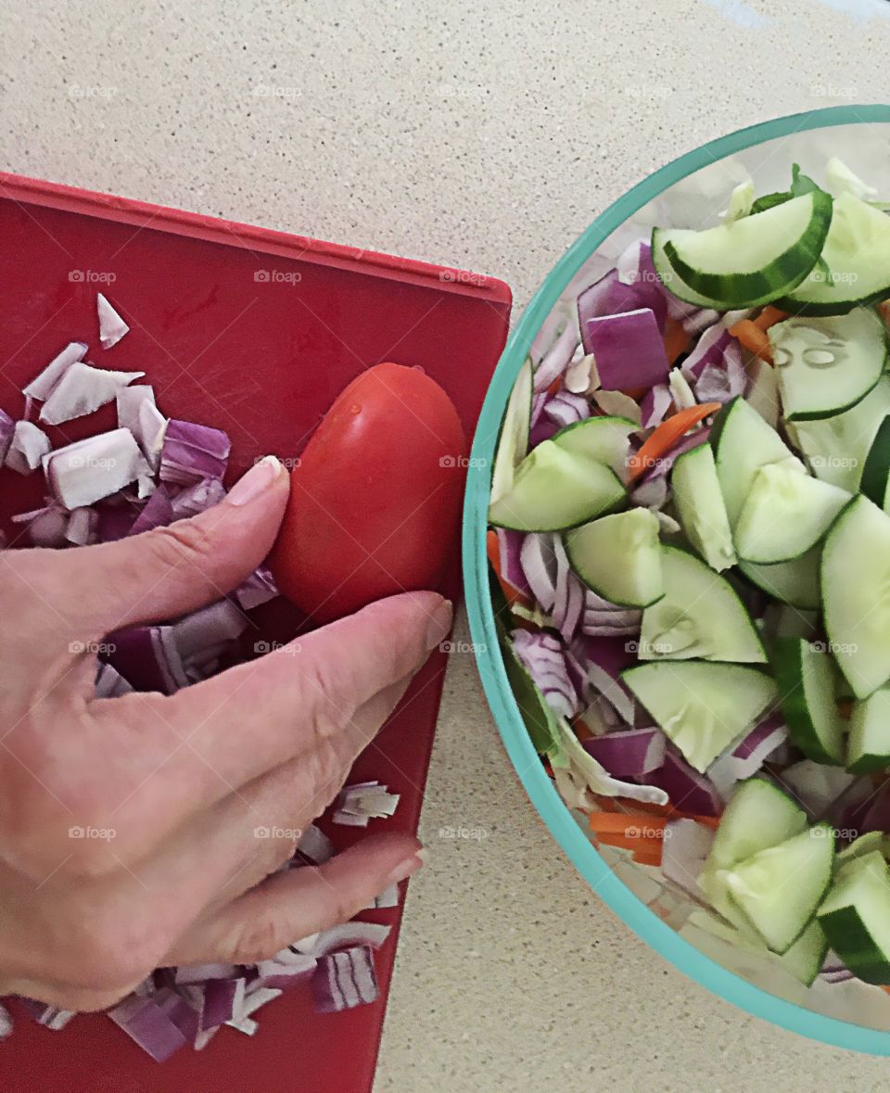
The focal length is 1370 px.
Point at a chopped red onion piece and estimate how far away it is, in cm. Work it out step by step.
Location: (95, 468)
Opposite edges: (49, 484), (139, 451)
Apparent span = sqrt((139 - 49)**2 + (484 - 451)**2) = 96 px
Physical span ~ 2.5 cm
Distance from the camera = focal length * physical span / apparent span = 1370 * 2.5 / 96 = 35.7 cm
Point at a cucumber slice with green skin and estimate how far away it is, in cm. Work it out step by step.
Location: (748, 251)
Opposite edges: (658, 271), (827, 232)
Apparent span = sqrt((827 - 658)**2 + (271 - 232)**2) = 173 px
Physical span ~ 4.0 cm
Distance from the camera = focal length * physical span / apparent span = 1370 * 4.0 / 173 = 31.7 cm
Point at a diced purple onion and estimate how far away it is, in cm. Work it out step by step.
Location: (83, 391)
Opposite edges: (41, 413), (144, 372)
Apparent span = sqrt((144 - 41)**2 + (413 - 372)**2) = 111 px
Physical span ~ 2.9 cm
Distance from the camera = focal length * physical span / apparent span = 1370 * 2.9 / 111 = 35.8 cm
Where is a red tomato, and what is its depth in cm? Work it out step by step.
Location: (374, 495)
Opposite edges: (317, 622), (425, 374)
Apparent span = sqrt((425 - 317)**2 + (622 - 374)**2) = 270 px
Physical span ~ 6.8 cm
Distance from the camera = focal length * physical span / apparent span = 1370 * 6.8 / 270 = 34.5 cm
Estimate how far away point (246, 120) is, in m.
0.379
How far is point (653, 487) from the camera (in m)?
0.331
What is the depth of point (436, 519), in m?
0.350
